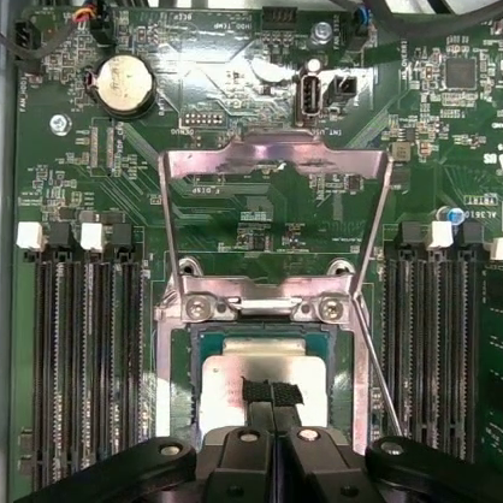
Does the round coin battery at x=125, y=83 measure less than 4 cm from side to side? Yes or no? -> Yes
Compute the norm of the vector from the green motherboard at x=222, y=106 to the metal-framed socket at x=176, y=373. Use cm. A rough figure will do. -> 10
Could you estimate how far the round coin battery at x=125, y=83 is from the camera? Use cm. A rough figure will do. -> 17
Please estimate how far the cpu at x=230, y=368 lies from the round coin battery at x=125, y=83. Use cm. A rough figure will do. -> 11
